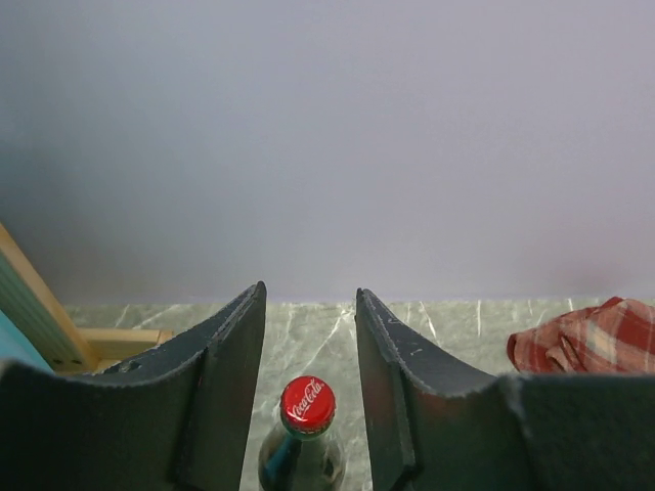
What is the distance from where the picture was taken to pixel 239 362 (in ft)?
0.36

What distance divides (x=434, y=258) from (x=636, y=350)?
11.56 inches

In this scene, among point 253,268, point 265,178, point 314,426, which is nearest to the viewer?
point 314,426

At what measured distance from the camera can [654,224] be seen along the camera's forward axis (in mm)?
514

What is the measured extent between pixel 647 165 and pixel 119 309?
2.225 ft

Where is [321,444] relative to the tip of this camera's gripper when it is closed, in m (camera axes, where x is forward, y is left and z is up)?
(0.086, -0.003, -0.098)

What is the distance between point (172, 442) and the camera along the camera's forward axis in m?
0.06

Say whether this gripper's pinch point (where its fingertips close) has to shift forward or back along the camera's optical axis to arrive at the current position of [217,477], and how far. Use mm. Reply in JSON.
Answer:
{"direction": "back", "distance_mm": 61}

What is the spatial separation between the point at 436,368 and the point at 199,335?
0.180ft

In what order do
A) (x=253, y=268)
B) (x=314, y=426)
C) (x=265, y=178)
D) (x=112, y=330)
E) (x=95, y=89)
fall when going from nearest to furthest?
(x=314, y=426)
(x=95, y=89)
(x=265, y=178)
(x=112, y=330)
(x=253, y=268)

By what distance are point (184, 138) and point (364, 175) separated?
18.7 cm

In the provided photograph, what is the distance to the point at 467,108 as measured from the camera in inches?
15.05

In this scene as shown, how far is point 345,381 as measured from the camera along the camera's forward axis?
0.50 meters

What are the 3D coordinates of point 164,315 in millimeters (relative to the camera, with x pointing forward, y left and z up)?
(549, 223, -93)

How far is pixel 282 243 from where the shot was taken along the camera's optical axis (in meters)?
0.50

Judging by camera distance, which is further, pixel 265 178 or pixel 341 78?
pixel 265 178

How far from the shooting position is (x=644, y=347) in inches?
20.87

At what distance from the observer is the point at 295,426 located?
0.626ft

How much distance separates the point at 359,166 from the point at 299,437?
29.4 centimetres

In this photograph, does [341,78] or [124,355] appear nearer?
[341,78]

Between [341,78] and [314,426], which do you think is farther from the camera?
[341,78]

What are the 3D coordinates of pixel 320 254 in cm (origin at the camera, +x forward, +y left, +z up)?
(52.1, 0.7, -0.8)

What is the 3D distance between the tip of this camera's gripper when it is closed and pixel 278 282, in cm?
41.4

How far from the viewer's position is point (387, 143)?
1.332ft

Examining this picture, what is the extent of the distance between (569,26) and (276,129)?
26.7 cm

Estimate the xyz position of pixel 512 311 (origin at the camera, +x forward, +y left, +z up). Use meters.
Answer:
(0.599, -0.280, -0.095)

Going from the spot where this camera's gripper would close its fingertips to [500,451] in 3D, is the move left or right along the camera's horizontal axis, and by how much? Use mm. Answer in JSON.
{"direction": "right", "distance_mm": 21}
